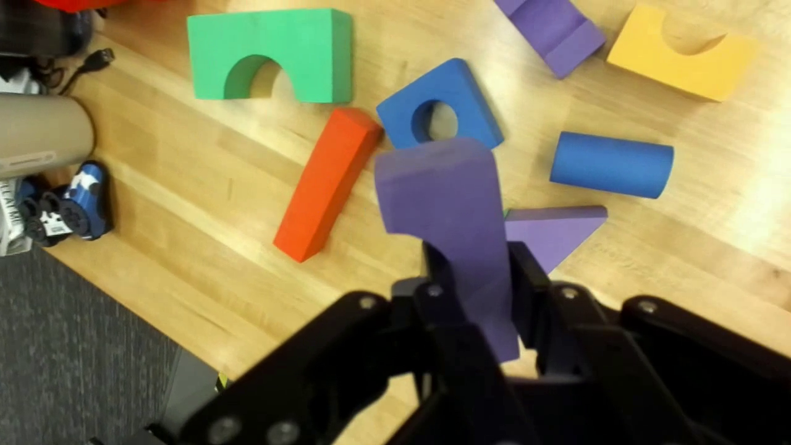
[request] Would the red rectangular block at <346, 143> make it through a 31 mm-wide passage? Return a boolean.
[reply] False
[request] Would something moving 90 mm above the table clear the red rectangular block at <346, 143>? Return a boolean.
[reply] True
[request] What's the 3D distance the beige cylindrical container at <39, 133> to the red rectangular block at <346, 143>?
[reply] Best guess: 359 mm.
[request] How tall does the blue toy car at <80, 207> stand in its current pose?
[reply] I'd say 46 mm.
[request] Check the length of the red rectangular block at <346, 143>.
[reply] I make the red rectangular block at <346, 143> about 155 mm.
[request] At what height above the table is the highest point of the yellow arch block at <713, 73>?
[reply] It reaches 37 mm.
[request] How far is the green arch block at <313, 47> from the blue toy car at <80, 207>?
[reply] Somewhere around 363 mm.
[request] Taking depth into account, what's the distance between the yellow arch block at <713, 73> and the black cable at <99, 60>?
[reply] They're about 591 mm apart.
